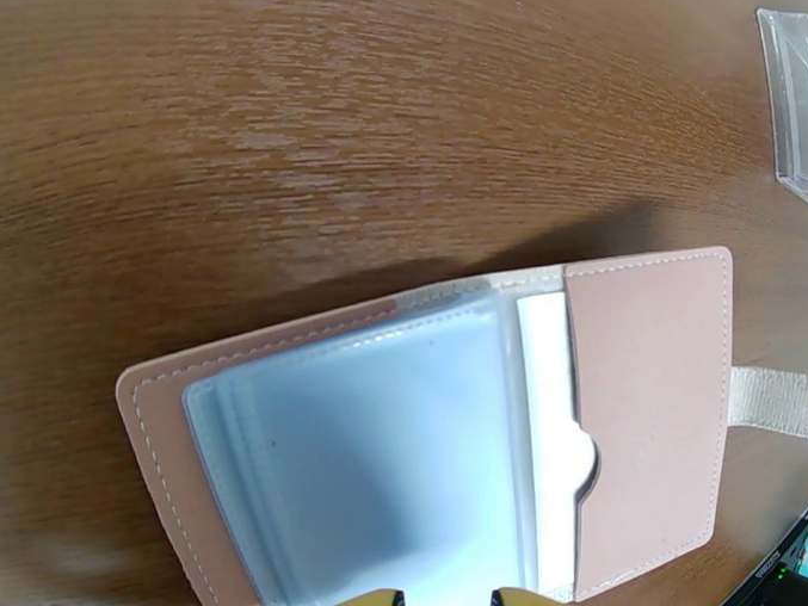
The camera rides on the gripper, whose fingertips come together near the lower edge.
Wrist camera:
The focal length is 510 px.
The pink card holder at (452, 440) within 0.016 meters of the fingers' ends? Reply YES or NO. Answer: NO.
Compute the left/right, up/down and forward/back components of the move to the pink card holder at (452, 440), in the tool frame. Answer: 0.003 meters left, then 0.020 meters up, then 0.027 meters forward.
